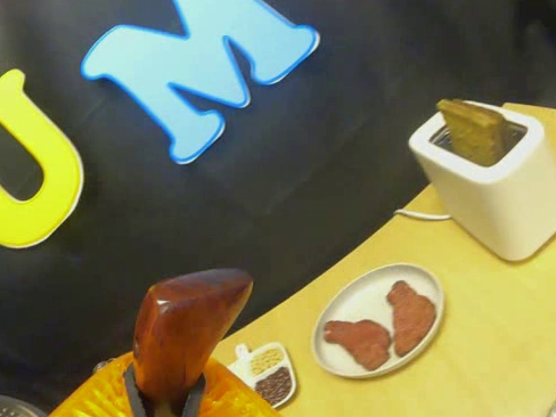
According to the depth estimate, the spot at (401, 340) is 49 centimetres from the camera.
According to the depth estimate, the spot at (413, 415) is 37 centimetres from the camera.
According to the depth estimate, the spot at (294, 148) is 69 centimetres from the camera.
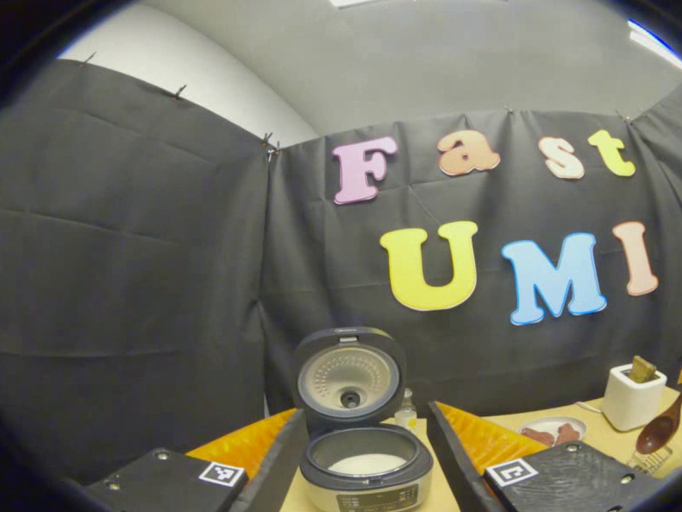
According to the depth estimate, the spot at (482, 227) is 88 centimetres from the camera.
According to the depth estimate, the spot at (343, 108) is 270 centimetres from the camera.
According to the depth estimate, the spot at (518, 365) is 71 centimetres from the camera.
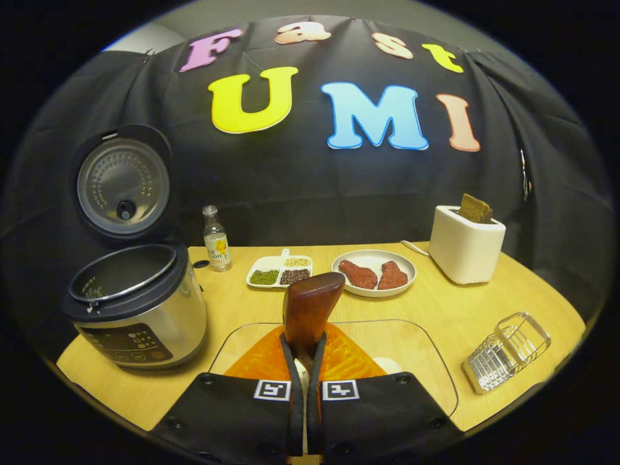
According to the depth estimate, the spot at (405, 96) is 54 centimetres from the camera.
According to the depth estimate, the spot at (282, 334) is 11 centimetres from the camera.
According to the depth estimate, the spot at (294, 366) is 8 centimetres from the camera.
